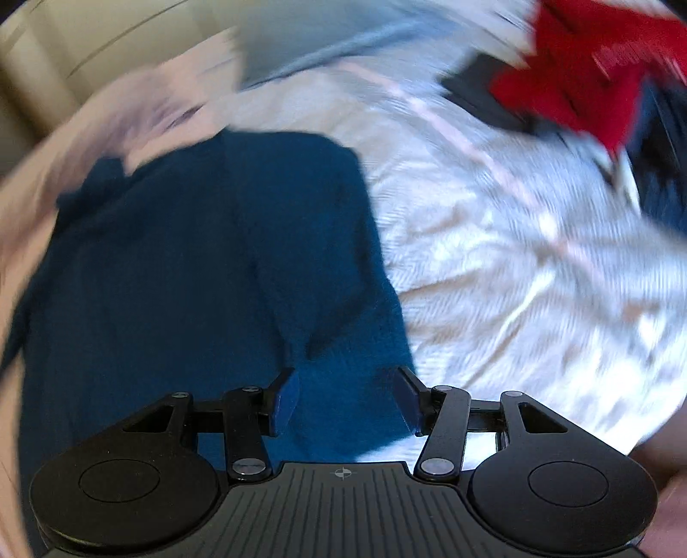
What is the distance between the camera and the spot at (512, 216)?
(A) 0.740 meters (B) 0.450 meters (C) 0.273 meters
C
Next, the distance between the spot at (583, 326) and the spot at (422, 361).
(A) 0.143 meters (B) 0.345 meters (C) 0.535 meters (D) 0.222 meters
A
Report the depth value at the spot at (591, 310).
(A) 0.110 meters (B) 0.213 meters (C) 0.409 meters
B
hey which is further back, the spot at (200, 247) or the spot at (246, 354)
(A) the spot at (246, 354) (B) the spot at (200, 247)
B
